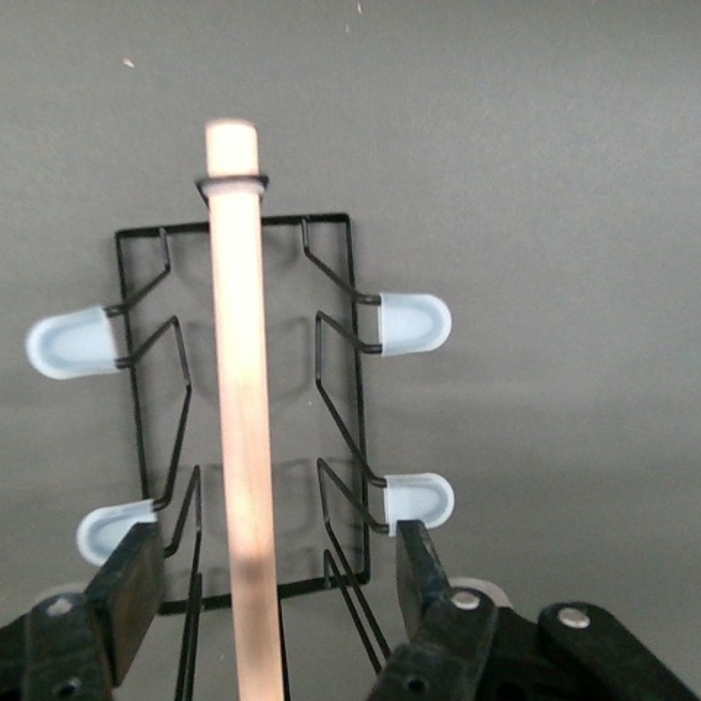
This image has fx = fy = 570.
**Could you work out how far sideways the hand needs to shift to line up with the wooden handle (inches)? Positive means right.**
-0.4

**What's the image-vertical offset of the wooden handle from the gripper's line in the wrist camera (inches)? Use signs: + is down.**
-3.0

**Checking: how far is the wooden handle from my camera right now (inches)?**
6.1

